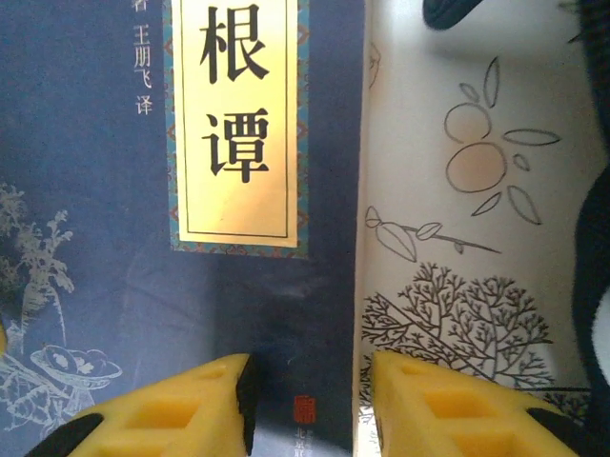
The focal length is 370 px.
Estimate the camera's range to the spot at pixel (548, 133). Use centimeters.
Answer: 7.9 centimeters
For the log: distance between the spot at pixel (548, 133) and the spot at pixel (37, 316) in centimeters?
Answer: 14.1 centimeters
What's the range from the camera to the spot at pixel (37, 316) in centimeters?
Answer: 10.7 centimeters
